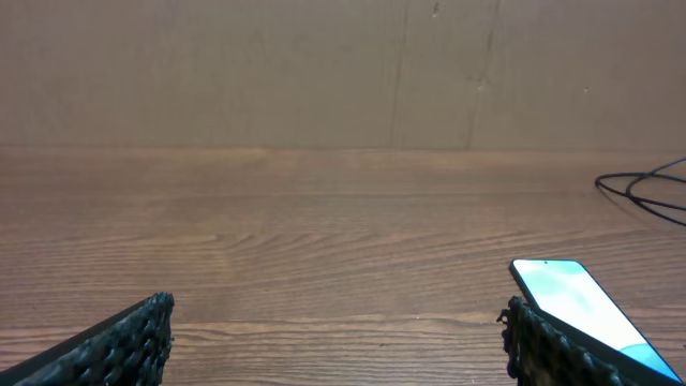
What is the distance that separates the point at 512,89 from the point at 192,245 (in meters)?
0.562

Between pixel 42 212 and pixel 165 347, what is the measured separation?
45.4 centimetres

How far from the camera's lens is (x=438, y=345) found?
0.281 meters

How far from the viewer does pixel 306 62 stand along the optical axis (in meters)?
0.559

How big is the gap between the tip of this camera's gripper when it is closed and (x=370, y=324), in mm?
217

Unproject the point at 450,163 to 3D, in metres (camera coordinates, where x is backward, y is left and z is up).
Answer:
(-0.590, -0.181, 0.051)

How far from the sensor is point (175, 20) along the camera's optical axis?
1.697ft

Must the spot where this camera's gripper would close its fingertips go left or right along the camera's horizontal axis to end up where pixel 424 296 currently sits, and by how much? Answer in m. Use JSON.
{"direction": "right", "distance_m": 0.077}

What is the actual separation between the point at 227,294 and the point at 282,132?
1.156 ft

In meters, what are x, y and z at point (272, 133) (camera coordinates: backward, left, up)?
(-0.609, 0.124, 0.105)

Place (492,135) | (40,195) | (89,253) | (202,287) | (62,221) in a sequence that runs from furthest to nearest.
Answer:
(492,135) → (40,195) → (62,221) → (89,253) → (202,287)

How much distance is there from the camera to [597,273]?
1.191 ft

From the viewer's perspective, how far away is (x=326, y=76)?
0.571m

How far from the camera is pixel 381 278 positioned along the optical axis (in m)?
0.346

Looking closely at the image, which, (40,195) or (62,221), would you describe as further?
(40,195)

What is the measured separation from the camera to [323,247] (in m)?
0.384

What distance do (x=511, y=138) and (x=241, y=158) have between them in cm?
48.7

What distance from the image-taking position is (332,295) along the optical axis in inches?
12.74

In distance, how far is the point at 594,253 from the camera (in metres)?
0.393

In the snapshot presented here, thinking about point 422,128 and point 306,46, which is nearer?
point 306,46

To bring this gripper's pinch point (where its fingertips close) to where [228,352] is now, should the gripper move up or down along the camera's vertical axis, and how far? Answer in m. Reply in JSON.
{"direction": "down", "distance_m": 0.089}

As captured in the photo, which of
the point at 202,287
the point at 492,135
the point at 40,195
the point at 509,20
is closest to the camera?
the point at 202,287

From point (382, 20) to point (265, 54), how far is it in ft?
0.623

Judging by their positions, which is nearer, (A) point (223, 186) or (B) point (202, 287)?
(B) point (202, 287)

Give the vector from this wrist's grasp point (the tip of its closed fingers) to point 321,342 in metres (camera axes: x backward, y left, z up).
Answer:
(-0.184, 0.017, -0.086)

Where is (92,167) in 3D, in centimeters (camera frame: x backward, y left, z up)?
(-52.6, 38.3, 4.0)

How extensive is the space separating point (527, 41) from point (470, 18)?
0.356ft
